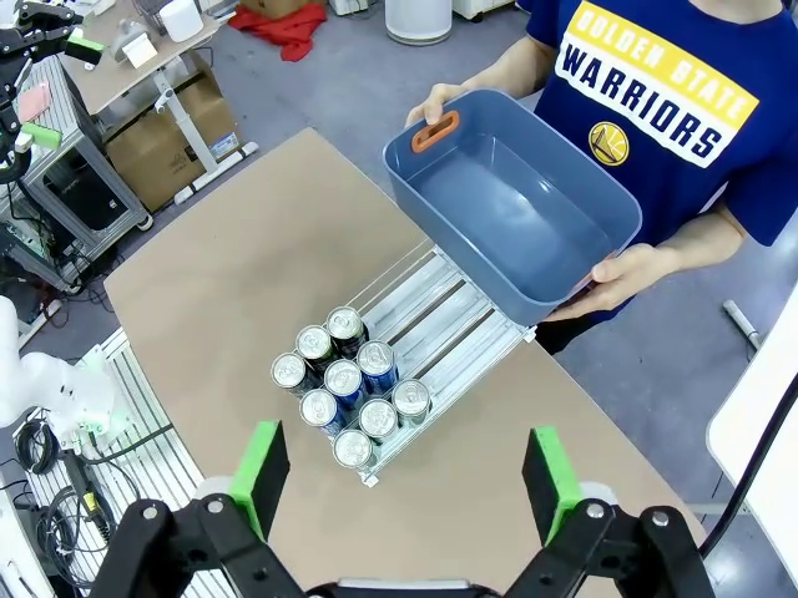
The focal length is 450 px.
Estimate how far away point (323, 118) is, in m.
2.094
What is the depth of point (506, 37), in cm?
231.4
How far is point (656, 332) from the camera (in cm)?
167.6
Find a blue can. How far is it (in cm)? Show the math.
Position in the image: (375, 355)
Edge pixels: (363, 373), (394, 360)
Apparent size = √((394 − 363)² + (373 − 360)²) = 34 px
True size ≈ 4.6 cm
Depth = focal length × true size ÷ apparent size = 450 × 4.6 ÷ 34 = 60.9 cm
